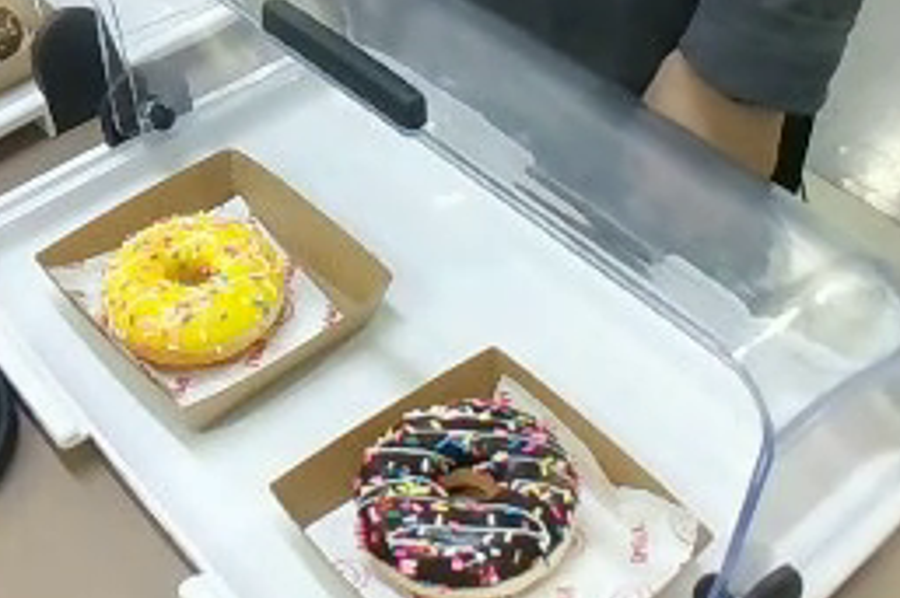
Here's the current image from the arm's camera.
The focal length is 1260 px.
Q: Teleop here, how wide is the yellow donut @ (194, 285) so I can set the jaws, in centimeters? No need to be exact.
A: 9 cm
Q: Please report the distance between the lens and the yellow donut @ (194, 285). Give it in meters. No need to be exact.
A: 0.62 m
